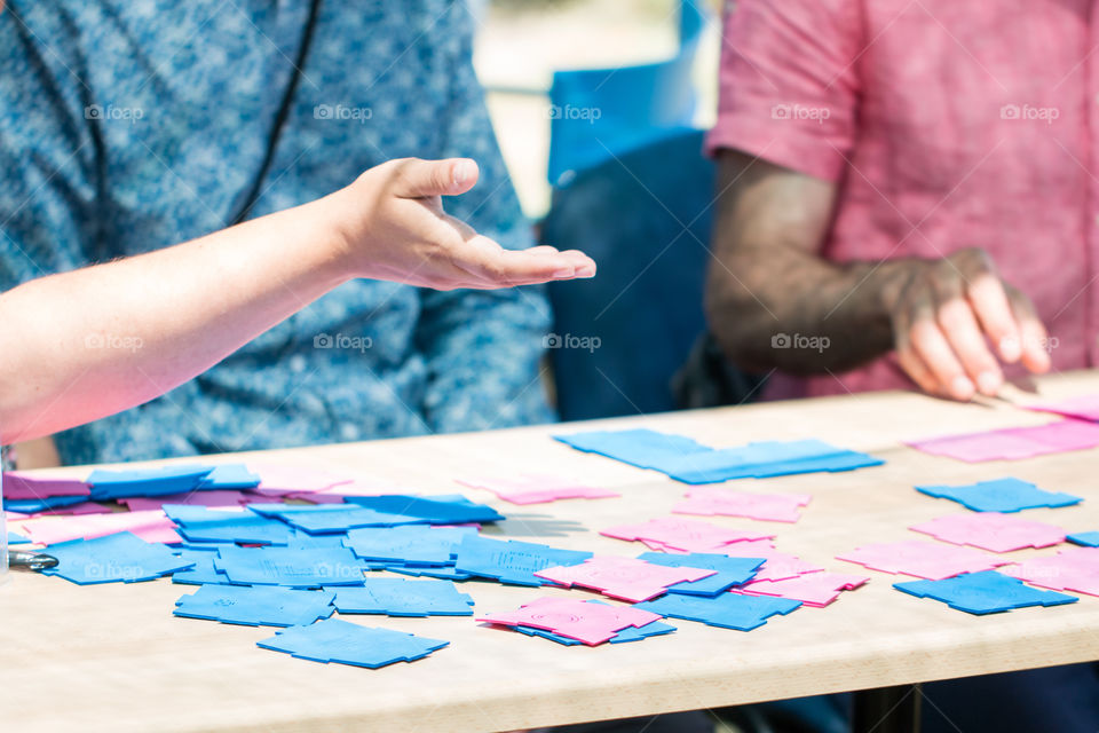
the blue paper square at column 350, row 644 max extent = 10.4 cm
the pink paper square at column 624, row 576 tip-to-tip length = 10.8 cm
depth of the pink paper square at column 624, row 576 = 108.0 cm
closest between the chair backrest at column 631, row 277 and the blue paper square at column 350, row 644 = the blue paper square
